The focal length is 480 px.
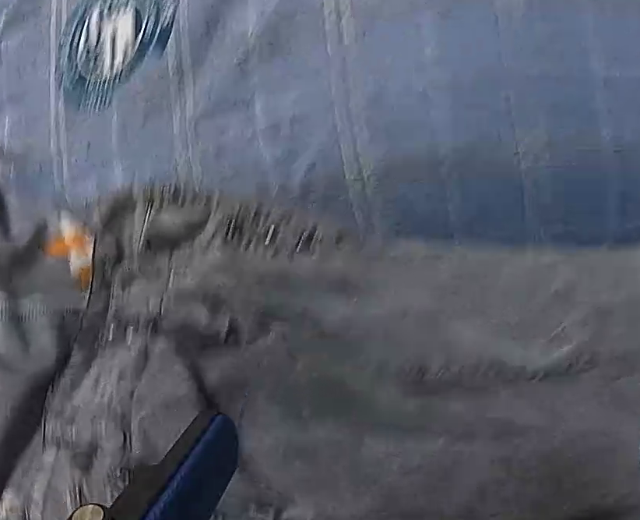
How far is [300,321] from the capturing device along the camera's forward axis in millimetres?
303

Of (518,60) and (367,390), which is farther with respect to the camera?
(518,60)

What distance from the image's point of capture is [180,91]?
1.385 feet

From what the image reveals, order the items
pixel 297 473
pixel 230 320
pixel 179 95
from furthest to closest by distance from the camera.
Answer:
pixel 179 95 > pixel 230 320 > pixel 297 473

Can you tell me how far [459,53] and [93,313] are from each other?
41.9 centimetres

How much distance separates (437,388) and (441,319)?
47mm

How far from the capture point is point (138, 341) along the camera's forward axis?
0.371 metres

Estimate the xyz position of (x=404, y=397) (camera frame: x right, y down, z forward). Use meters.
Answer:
(0.046, 0.077, 0.257)

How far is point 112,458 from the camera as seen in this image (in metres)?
0.219

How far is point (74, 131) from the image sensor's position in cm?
44.4

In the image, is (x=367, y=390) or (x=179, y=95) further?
(x=179, y=95)

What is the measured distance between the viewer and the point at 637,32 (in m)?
0.344

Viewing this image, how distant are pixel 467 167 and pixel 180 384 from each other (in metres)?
0.297

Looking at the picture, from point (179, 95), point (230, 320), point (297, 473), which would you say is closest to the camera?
point (297, 473)

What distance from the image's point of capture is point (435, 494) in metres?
0.207

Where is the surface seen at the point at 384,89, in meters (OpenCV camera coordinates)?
(0.051, -0.149, 0.398)

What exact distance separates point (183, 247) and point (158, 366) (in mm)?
143

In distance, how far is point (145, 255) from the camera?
44.2 centimetres

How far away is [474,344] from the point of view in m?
0.270

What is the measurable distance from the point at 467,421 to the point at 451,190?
0.234 metres

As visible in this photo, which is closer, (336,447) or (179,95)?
(336,447)

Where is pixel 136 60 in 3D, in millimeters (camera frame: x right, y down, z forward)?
(-190, -192, 420)

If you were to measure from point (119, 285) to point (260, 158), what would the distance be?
19.0cm
